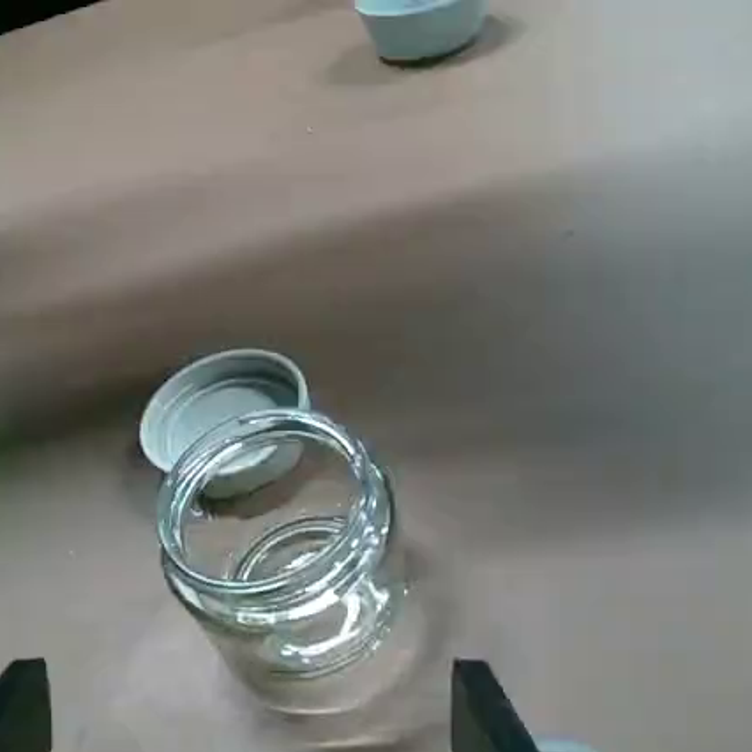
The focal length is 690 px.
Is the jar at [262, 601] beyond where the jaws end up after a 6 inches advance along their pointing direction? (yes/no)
no
